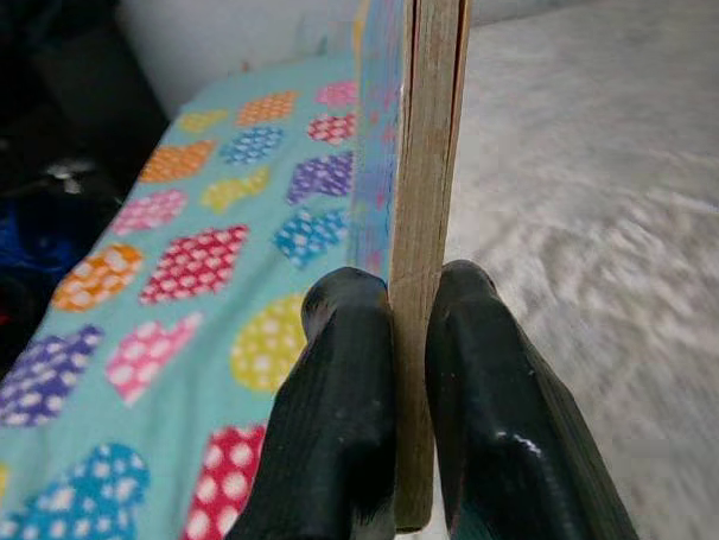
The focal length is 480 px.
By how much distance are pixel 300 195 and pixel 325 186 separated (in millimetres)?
43

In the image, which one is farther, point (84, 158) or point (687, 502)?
point (84, 158)

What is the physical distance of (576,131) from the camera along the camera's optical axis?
739 millimetres

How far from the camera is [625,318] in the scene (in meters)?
0.468

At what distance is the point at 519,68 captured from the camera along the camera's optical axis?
0.958m

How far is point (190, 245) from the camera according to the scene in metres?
0.749

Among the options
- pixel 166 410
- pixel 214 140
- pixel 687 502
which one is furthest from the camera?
pixel 214 140

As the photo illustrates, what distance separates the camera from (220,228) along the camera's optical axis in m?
0.766

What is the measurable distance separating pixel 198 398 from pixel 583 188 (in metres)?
0.542

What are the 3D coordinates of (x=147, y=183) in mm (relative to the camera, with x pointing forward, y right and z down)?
(941, -415, -169)

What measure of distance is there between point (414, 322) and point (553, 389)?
2.6cm

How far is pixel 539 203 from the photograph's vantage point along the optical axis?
62.9 cm

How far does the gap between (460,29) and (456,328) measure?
4.7cm

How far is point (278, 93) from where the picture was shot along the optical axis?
1151mm

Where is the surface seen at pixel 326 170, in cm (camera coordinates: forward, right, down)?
(82.6, -5.6, -17.1)

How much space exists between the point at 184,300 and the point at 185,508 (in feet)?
0.952

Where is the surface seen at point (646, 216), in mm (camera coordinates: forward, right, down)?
(563, 341, -63)

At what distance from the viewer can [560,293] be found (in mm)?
510

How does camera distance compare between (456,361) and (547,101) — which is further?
(547,101)

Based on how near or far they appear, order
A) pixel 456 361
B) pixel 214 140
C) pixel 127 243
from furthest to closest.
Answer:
pixel 214 140
pixel 127 243
pixel 456 361

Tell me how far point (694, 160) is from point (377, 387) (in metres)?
0.721

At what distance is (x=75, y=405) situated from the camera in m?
0.553

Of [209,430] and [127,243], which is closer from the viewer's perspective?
[209,430]
